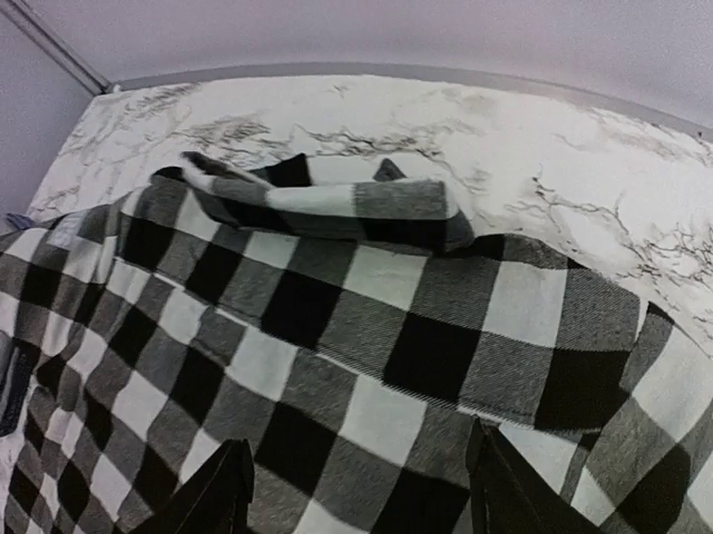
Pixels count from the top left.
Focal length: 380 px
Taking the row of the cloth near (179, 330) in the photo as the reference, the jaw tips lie below it.
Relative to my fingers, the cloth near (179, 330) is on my left.
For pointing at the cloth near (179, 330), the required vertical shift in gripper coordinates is down.
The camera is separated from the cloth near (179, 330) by 246 mm.
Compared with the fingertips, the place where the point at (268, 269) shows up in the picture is higher.
